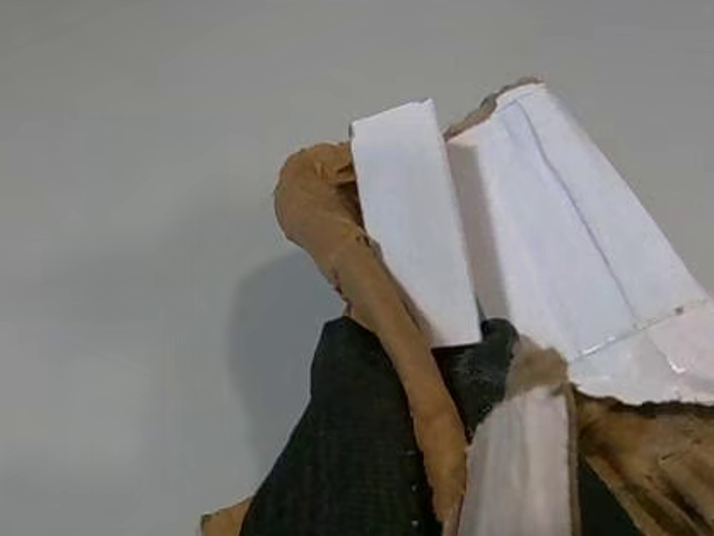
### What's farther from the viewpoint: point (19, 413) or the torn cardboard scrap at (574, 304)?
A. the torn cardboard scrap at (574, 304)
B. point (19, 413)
B. point (19, 413)

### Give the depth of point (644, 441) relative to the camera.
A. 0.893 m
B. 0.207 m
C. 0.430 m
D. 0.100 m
D. 0.100 m

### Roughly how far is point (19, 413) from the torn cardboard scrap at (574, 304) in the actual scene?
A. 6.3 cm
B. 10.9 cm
B. 10.9 cm

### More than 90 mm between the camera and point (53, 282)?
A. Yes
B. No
A. Yes

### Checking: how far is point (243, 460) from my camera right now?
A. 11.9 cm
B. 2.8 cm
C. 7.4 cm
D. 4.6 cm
A. 11.9 cm

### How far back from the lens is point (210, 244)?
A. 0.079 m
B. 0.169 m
B. 0.169 m

